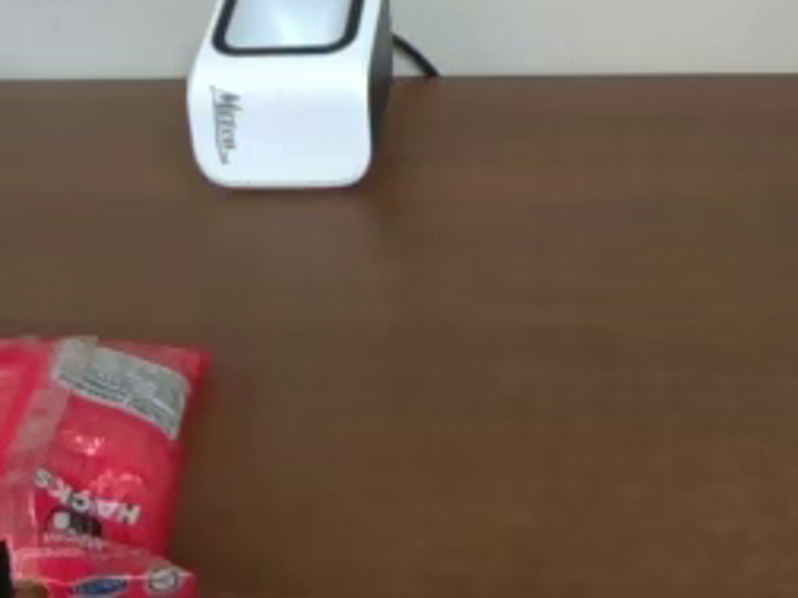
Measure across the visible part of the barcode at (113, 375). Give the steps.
True size ≈ 4.3 cm
Edge pixels: (61, 351), (182, 407)
Size in pixels = √((182 - 61)² + (407 - 351)²) = 133 px
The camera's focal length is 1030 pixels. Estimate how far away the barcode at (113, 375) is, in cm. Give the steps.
Depth = focal length × true size / size in pixels = 1030 × 4.3 / 133 = 33.3 cm
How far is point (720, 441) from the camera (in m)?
0.345
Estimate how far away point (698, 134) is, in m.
0.546
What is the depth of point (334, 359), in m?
0.395
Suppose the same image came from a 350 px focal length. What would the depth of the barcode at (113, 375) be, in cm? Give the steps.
Depth = focal length × true size / size in pixels = 350 × 4.3 / 133 = 11.3 cm
